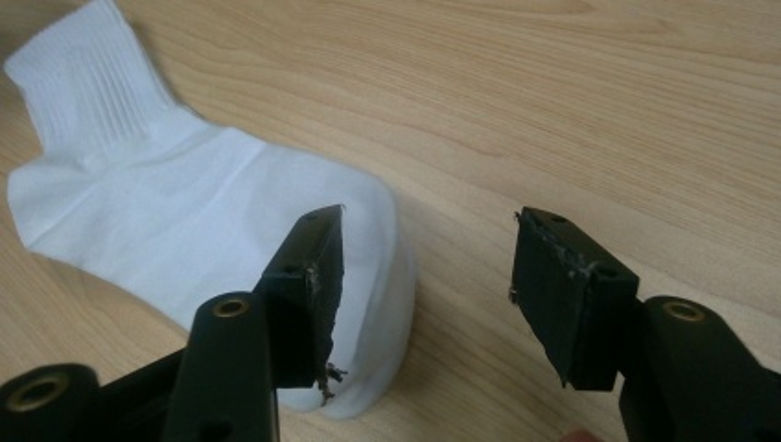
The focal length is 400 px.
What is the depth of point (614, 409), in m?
0.123
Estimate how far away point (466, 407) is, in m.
0.131
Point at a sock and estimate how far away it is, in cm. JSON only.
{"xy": [159, 199], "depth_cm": 17.9}
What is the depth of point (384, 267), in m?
0.142
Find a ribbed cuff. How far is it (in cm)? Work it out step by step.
Position in the image: (81, 72)
Endpoints: (33, 118), (142, 53)
Size in pixels = sqrt((142 - 33)**2 + (118 - 53)**2) = 127 px
Physical size ~ 6.6 cm
Depth = focal length * physical size / size in pixels = 400 * 6.6 / 127 = 20.8 cm
